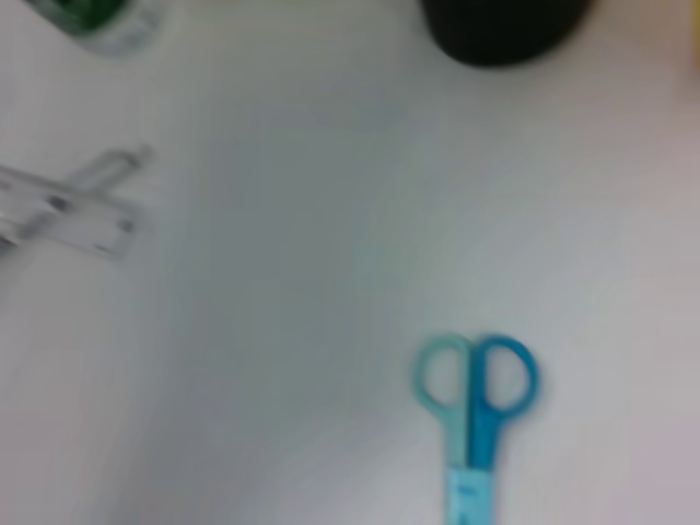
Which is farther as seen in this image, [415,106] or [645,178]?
[415,106]

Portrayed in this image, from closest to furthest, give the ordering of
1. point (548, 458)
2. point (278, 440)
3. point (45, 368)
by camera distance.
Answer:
point (548, 458) < point (278, 440) < point (45, 368)

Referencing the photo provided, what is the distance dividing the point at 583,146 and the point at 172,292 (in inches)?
8.05

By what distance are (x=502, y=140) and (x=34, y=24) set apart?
0.968ft

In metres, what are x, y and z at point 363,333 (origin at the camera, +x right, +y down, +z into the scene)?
(0.003, 0.031, 0.296)

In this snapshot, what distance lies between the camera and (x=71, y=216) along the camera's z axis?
35.8 centimetres

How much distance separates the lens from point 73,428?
329 mm

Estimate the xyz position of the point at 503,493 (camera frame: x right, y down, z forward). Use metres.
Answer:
(0.058, 0.091, 0.264)

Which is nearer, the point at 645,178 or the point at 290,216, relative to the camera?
the point at 645,178

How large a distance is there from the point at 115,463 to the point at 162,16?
24.1 cm

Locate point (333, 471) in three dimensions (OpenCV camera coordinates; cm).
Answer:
(-1.0, 9.0, 28.6)

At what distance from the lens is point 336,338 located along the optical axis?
0.299m

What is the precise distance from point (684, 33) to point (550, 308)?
131mm

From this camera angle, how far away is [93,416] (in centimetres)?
32.7

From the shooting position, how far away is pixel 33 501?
32.6 centimetres

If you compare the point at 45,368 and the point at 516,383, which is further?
the point at 45,368

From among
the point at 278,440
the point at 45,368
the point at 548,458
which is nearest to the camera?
the point at 548,458

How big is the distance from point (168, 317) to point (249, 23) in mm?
161

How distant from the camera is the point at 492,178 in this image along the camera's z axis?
0.294 meters

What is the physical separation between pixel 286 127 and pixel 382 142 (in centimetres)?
5.2

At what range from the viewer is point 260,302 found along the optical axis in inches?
12.37

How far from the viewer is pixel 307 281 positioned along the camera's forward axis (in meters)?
0.310

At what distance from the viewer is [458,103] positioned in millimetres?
308
